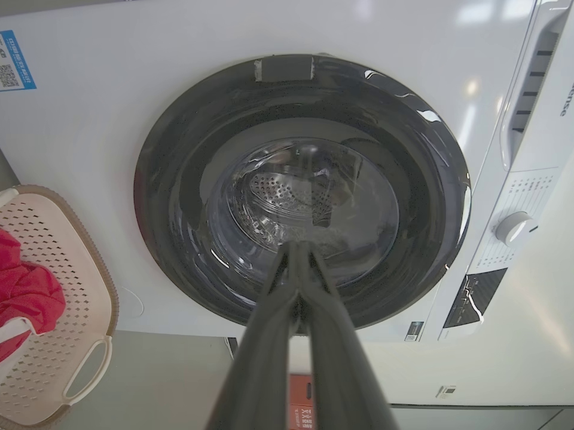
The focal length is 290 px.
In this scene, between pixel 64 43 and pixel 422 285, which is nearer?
pixel 64 43

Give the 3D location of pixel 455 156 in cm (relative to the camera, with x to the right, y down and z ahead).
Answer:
(21.1, -7.4, 35.0)

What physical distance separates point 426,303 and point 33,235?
2.155 ft

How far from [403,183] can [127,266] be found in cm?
51.5

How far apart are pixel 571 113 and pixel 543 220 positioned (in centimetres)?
21.2

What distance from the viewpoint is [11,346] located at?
375mm

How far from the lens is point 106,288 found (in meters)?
0.494

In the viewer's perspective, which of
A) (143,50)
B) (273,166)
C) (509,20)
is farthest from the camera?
(273,166)

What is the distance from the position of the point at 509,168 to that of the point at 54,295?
0.687 metres

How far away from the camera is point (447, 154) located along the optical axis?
0.349m

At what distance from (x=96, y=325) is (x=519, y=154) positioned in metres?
0.693

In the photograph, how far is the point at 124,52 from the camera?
0.352 m

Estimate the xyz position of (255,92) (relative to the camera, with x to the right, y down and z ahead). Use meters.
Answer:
(-0.038, -0.143, 0.336)

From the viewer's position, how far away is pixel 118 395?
2.266 ft

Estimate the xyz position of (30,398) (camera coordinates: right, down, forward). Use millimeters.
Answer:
(-357, 256, 403)

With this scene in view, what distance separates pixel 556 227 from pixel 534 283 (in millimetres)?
152

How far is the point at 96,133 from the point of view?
418 millimetres

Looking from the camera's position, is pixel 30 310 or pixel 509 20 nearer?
pixel 509 20

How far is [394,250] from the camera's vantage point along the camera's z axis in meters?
0.470

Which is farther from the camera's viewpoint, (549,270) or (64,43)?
(549,270)

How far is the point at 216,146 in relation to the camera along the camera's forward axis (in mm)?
393

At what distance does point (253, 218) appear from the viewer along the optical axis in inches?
20.18

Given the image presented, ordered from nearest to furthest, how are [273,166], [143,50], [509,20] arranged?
[509,20]
[143,50]
[273,166]
